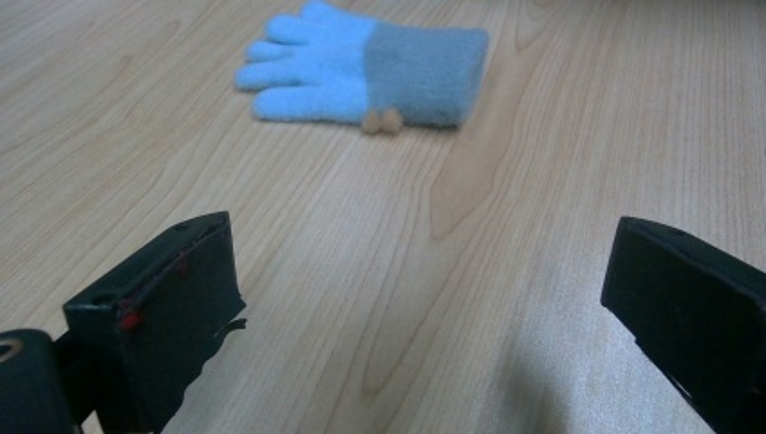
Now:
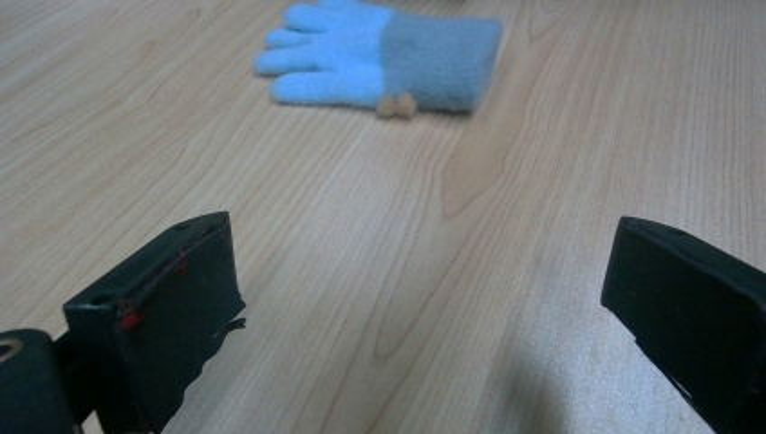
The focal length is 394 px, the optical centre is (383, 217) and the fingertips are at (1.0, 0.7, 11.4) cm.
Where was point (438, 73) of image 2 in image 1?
[423, 87]
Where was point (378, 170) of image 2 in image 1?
[364, 190]
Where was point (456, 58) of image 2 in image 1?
[441, 71]
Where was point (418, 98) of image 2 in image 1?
[403, 113]
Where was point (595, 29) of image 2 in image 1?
[583, 36]
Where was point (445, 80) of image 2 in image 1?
[430, 94]
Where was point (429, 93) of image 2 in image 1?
[414, 107]
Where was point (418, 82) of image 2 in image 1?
[403, 96]
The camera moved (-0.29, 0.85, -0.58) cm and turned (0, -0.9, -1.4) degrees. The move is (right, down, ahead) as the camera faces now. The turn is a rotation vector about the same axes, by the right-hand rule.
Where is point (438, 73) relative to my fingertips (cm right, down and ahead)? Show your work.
Match in image 1: (423, 87)
Lens distortion: small
Corrected for the turn = (423, 87) rotated by (0, 0.9, 1.4) degrees = (432, 88)
Shift in y = 88 - 73 = 15 px
Pixels from centre = 88 - 217 = -129 px
Depth = (focal length * move down - pixels from centre * move ahead) / shift = (394 * 0.85 - (-129) * (-0.58)) / 15 = (334.9 - 74.82) / 15 = 260.08 / 15 = 17.3 cm
Right of the camera = (x - centre x) * depth / focal length = (438 - 383) * 17.3 / 394 = 2.4 cm
Down from the camera = (y - centre y) * depth / focal length = (73 - 217) * 17.3 / 394 = -6.3 cm
Offset = (right, down, depth) - fingertips = (2.4, -6.3, 17.3) - (1.0, 0.7, 11.4) = (1.4, -7.0, 5.9) cm
Between the fingers? no
